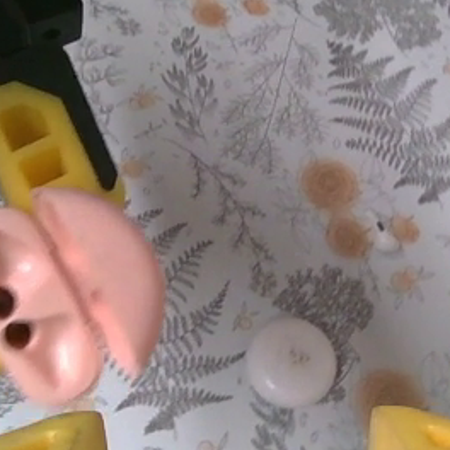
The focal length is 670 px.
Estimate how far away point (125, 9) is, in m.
0.518
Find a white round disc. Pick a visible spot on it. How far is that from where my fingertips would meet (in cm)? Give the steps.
Where the fingertips would meet: pixel (240, 440), depth ~ 9.3 cm
White round disc: pixel (290, 360), depth ~ 35.3 cm
Forward = object depth - fingertip depth = 35.3 - 9.3 = 26.0 cm
Right of the fingertips ~ 3.0 cm
Down from the fingertips ~ 5.6 cm
Straight-line distance = sqrt(forward**2 + right**2 + down**2) = sqrt(26.0**2 + 3.0**2 + 5.6**2) = 26.8 cm
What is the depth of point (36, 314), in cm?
15.0
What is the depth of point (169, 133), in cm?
45.4
